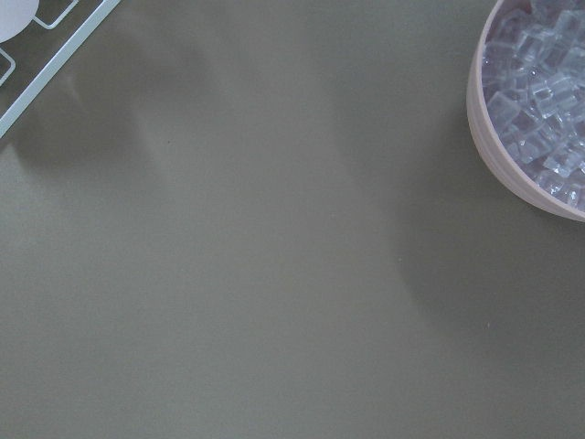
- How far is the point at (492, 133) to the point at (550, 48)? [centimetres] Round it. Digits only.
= 10
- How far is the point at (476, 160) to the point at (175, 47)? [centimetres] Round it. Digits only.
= 29
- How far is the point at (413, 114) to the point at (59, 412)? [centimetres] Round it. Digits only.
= 40
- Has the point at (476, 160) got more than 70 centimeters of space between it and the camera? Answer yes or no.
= No.
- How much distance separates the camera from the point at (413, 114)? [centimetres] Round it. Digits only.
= 38
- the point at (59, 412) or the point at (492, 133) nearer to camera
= point at (492, 133)
